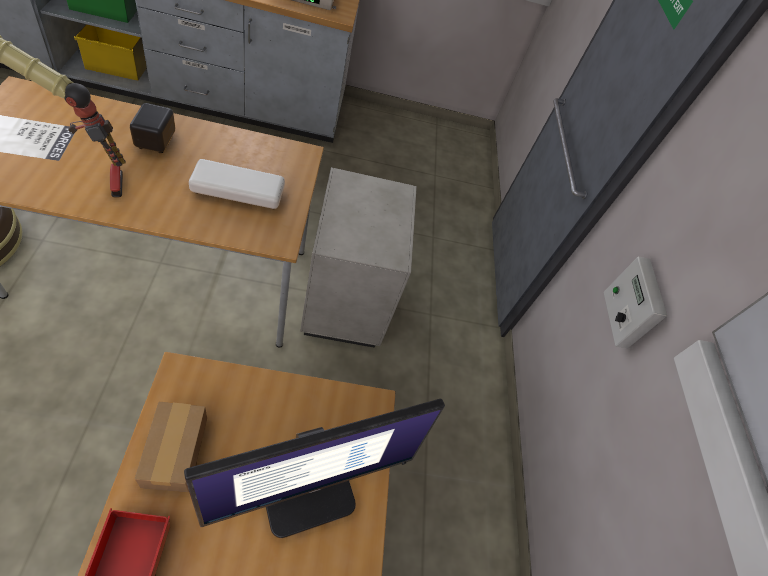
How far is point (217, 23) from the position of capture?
291.6cm

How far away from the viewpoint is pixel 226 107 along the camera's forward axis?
3.356 meters

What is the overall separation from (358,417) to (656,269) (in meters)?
1.106

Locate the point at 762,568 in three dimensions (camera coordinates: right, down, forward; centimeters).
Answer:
(81.2, 60.1, 109.6)

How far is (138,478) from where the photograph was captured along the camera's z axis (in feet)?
4.007

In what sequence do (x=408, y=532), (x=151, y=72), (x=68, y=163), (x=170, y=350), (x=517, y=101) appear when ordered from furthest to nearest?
(x=517, y=101)
(x=151, y=72)
(x=170, y=350)
(x=408, y=532)
(x=68, y=163)

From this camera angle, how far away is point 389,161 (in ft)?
11.887

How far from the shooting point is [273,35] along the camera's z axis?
2945 millimetres

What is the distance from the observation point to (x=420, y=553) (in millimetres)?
2178

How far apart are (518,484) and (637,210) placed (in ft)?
4.413

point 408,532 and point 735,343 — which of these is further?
point 408,532

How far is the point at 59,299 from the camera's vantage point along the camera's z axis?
249.9 centimetres

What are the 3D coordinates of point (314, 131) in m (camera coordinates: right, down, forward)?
(-0.469, -1.056, 3.450)

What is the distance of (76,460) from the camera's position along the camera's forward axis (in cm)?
210.7

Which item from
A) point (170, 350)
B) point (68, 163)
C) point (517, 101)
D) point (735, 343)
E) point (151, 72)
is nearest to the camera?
point (735, 343)

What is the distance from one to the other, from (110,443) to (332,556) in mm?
1362

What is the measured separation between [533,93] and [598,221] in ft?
4.836

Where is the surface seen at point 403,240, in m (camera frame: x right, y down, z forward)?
(0.086, -0.209, 2.249)

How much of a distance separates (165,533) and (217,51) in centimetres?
275.5

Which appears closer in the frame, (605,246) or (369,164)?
(605,246)

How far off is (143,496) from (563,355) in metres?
1.697

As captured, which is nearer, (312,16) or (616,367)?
(616,367)

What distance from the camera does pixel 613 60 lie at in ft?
7.233
